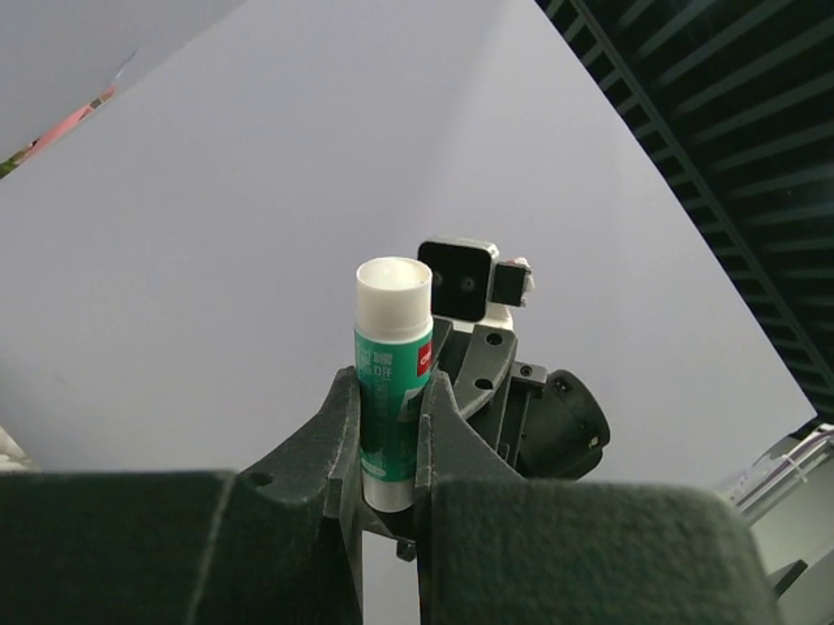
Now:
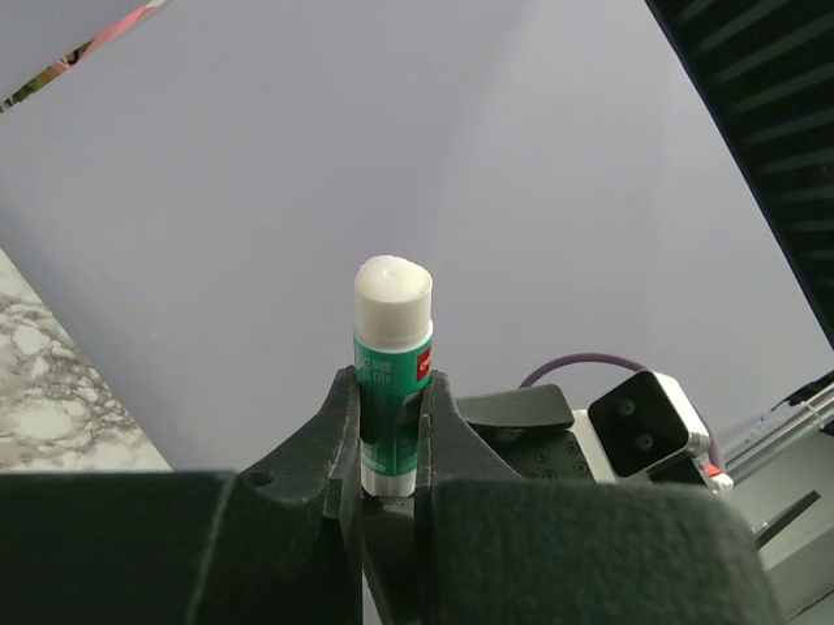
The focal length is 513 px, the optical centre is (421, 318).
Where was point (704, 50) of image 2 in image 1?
[662, 84]
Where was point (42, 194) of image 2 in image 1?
out of view
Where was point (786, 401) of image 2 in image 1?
[766, 455]
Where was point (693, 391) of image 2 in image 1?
[672, 452]
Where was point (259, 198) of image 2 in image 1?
[214, 288]
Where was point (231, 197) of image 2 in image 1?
[184, 288]
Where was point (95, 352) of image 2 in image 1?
[49, 457]
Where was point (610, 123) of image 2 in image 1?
[564, 190]
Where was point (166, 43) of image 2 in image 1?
[111, 140]
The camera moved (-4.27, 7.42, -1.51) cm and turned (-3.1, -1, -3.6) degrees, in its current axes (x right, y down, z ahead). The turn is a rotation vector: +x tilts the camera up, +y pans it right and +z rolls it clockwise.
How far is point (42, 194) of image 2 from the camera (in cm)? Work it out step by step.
Match in image 1: out of view, so can't triangulate
Depth ≈ 72.3 cm
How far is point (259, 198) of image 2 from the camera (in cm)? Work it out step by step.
Match in image 1: (214, 288)
Lens distortion: small
With the camera's turn undone = (214, 288) rotated by (3.1, 1, 3.6) degrees = (226, 248)
Disparity in y = 248 - 198 = 50 px
Pixels from centre = 248 - 318 = -70 px
Depth = (focal length * move down - pixels from centre * move ahead) / disparity = (513 * 7.42 - (-70) * (-1.51)) / 50 = (3806.46 - 105.7) / 50 = 3700.76 / 50 = 74.0 cm
